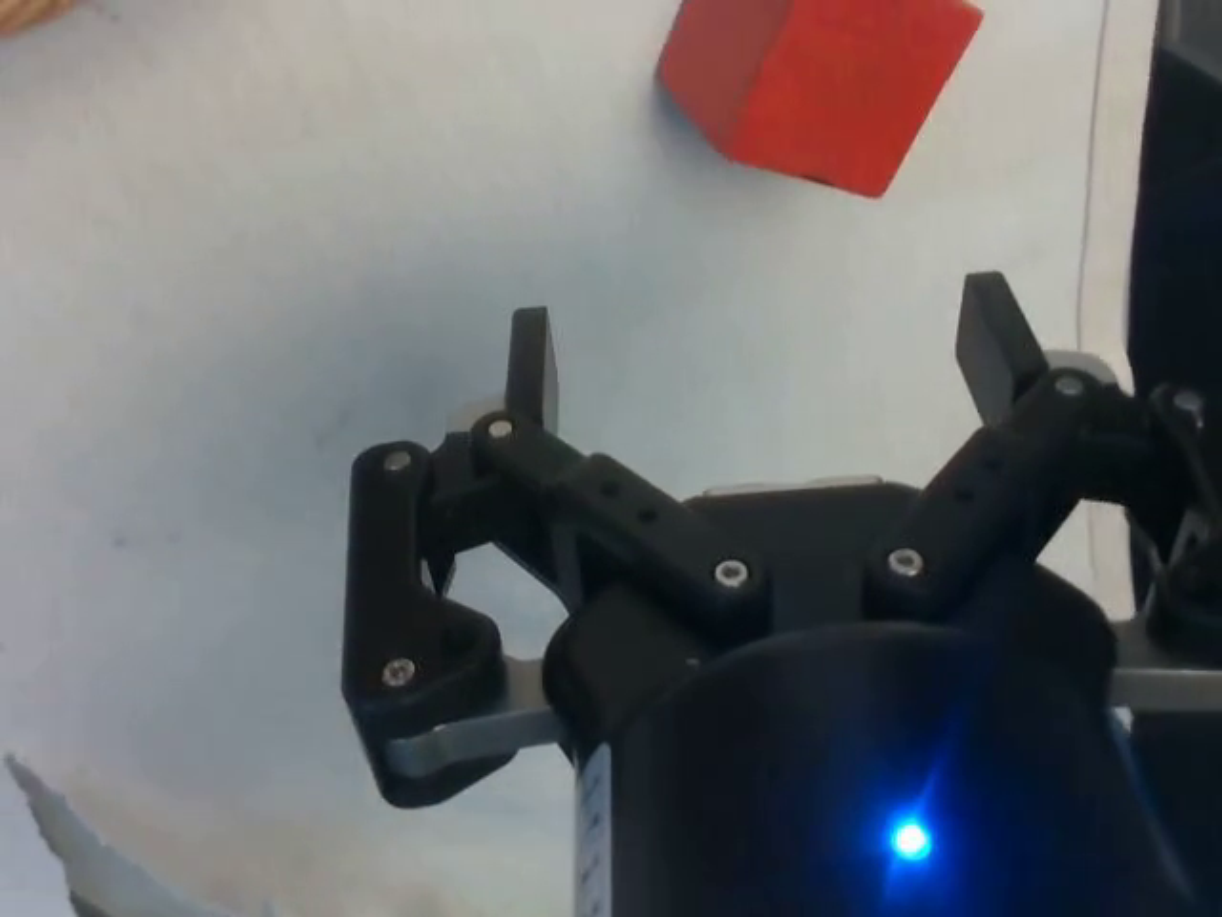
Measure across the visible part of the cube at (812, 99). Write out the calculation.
Physical span ~ 6.4 cm
Edge pixels: (673, 99), (936, 99)
Span in pixels = 936 - 673 = 263 px
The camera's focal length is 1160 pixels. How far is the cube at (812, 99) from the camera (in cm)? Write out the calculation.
Depth = focal length * physical span / span in pixels = 1160 * 6.4 / 263 = 28.2 cm
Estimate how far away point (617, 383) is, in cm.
37.2
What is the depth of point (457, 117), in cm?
29.8
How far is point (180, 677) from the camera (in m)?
0.40
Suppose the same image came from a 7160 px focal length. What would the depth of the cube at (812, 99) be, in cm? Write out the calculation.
Depth = focal length * physical span / span in pixels = 7160 * 6.4 / 263 = 174.2 cm
